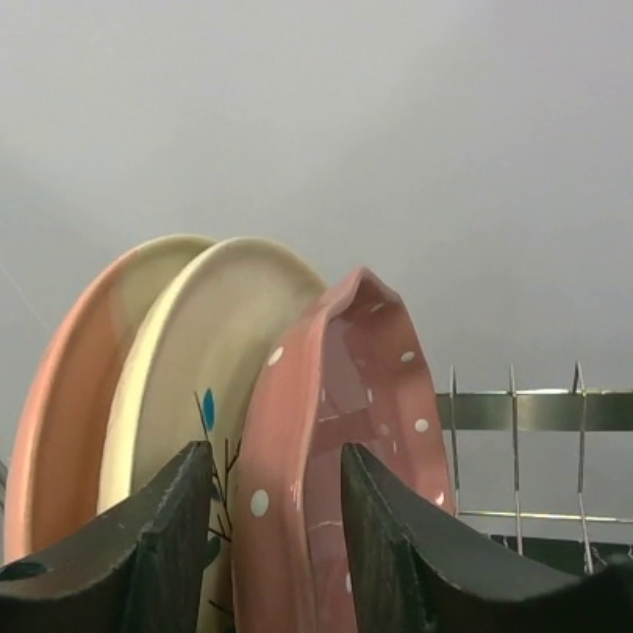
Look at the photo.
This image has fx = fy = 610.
**Along the gripper's pointing axis, does a displacement of 0.1 meters bring the fingertips beyond the plane level with the cream plate at 207,336? Answer yes or no.**
yes

**Which way — left or right — should the gripper slide to line up with the dotted pink plate at 346,379?**
right

**Which horizontal side of the robot's hand does the cream plate at 207,336 occupy in the photo?**
left

